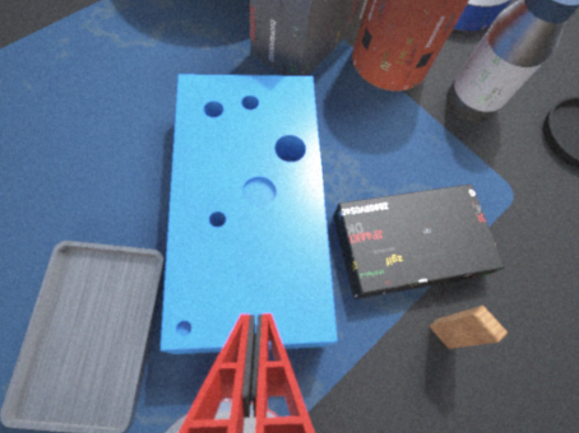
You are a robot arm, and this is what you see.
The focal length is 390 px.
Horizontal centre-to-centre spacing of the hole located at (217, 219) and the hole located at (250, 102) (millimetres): 86
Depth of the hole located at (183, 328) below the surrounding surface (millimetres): 6
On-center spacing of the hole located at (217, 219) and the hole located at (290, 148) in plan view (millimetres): 66
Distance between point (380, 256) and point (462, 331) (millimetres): 63
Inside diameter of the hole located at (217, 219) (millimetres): 10
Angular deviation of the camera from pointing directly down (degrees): 22
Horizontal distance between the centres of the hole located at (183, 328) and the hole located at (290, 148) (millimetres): 125
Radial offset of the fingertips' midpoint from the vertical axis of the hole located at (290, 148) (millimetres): 119
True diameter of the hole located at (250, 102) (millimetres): 12
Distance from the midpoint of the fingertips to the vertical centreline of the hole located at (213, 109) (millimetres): 149
